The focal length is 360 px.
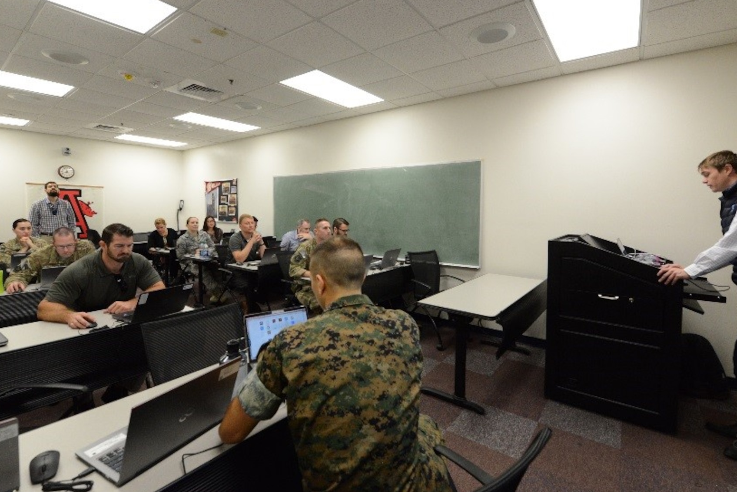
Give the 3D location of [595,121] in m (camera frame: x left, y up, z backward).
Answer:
(-2.21, 1.23, -3.46)

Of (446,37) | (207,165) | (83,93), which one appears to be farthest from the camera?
(207,165)

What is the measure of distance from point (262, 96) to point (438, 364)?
362 cm

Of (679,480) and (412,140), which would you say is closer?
(679,480)

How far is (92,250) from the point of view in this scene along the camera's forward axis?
337cm

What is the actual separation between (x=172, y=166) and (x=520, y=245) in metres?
7.60

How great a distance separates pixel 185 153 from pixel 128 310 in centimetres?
683

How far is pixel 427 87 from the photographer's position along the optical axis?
3938mm

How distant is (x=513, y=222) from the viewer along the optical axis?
13.1ft

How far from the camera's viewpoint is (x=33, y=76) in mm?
3640

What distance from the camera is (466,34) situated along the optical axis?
2.74m

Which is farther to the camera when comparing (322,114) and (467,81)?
(322,114)

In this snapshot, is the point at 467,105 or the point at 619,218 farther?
the point at 467,105

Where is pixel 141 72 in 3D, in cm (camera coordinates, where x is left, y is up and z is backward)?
(228, 175, -351)

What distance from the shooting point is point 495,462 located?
2.18 meters

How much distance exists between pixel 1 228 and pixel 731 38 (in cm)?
983

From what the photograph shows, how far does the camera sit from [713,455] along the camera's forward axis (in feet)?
7.31

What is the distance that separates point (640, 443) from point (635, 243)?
181 cm

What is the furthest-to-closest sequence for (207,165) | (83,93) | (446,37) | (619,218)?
1. (207,165)
2. (83,93)
3. (619,218)
4. (446,37)

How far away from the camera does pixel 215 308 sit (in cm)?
185

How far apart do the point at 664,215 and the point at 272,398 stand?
12.2 ft

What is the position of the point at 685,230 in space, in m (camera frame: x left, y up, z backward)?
(-2.76, 0.14, -3.14)

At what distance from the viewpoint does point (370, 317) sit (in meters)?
1.12
